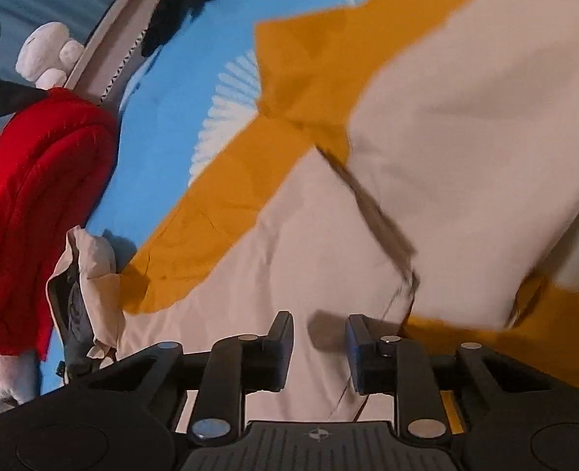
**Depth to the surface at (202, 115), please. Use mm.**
399 millimetres

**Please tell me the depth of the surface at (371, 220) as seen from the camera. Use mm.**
164 millimetres

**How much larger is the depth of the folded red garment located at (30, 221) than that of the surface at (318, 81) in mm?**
363 millimetres

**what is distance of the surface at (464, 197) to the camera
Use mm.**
139 millimetres

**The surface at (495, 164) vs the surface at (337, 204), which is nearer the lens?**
the surface at (495, 164)

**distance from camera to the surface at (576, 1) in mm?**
124 millimetres

